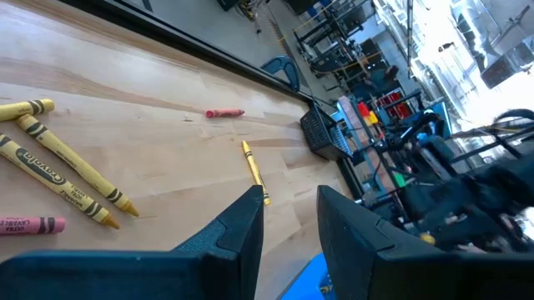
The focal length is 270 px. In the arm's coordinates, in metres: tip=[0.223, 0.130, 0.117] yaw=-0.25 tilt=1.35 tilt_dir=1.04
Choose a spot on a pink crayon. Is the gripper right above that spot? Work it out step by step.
Pink crayon: pixel (36, 225)
Where the gripper would land: (109, 289)
Gap right in the image ≈ -0.055 m
Gap up in the image ≈ 0.012 m
Image right, in the arm's axes = (cos(yaw), sin(yaw)) = (cos(-0.25), sin(-0.25)) = (0.969, -0.247)
Image up, in the arm's axes = (-sin(yaw), cos(yaw)) = (0.247, 0.969)
Move = gap right × image right + gap up × image up = -0.055 × (0.969, -0.247) + 0.012 × (0.247, 0.969) = (-0.050, 0.025) m
Target = tip + move = (0.223, 0.130) + (-0.050, 0.025) = (0.173, 0.155) m
Distance to move = √((-0.050)² + 0.025²) = 0.056 m
Lined up (within 0.02 m)? 0.056 ≥ 0.02, so no
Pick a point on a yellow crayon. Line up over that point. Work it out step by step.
Yellow crayon: pixel (30, 124)
Where the gripper would land: (109, 289)
Gap right in the image ≈ -0.092 m
Gap up in the image ≈ 0.064 m
Image right, in the arm's axes = (cos(yaw), sin(yaw)) = (cos(-0.25), sin(-0.25)) = (0.969, -0.247)
Image up, in the arm's axes = (-sin(yaw), cos(yaw)) = (0.247, 0.969)
Move = gap right × image right + gap up × image up = -0.092 × (0.969, -0.247) + 0.064 × (0.247, 0.969) = (-0.073, 0.085) m
Target = tip + move = (0.223, 0.130) + (-0.073, 0.085) = (0.150, 0.215) m
Distance to move = √((-0.073)² + 0.085²) = 0.112 m
Lined up before the move (within 0.02 m)? 0.112 ≥ 0.02, so no
